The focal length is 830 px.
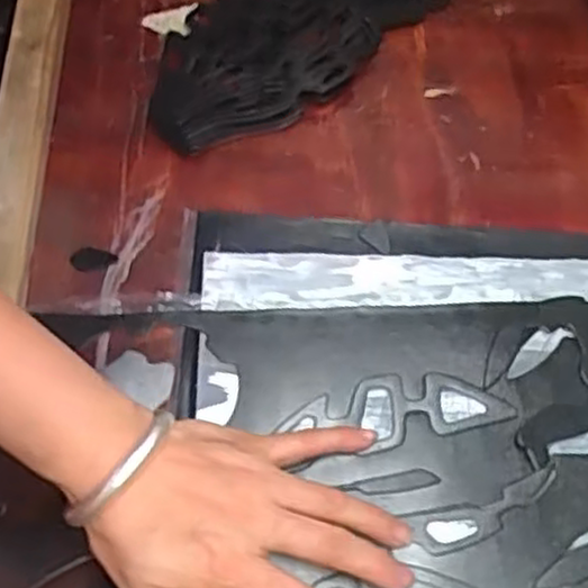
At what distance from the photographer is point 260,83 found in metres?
0.590

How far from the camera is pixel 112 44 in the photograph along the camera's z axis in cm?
61.9

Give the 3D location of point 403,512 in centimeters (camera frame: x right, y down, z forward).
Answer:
(5.7, 11.3, 43.7)

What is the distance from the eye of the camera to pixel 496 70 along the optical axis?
0.637 meters

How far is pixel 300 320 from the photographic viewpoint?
47.8cm

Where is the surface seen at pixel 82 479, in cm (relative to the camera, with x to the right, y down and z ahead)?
(-9.9, 8.6, 40.1)

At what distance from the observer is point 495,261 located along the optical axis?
0.509 m

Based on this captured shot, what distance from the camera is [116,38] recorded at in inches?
24.39

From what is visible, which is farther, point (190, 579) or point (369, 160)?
point (369, 160)

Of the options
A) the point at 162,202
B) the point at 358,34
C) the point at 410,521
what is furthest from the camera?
the point at 358,34

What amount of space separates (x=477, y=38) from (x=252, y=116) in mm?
207

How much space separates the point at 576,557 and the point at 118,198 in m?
0.356

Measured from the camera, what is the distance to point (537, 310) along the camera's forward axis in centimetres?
49.1

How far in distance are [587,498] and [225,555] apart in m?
0.197

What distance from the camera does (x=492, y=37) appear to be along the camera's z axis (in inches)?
25.57

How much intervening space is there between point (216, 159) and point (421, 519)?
0.284 meters

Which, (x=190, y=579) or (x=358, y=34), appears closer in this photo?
(x=190, y=579)

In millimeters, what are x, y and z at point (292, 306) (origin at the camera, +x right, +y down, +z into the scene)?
(0, 7, 484)

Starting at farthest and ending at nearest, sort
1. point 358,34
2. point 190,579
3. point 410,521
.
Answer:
point 358,34 > point 410,521 > point 190,579

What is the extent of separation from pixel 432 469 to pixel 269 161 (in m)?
0.251

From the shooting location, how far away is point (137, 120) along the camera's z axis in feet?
1.906

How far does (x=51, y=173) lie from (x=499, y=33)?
0.364m

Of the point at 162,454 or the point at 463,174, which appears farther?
the point at 463,174
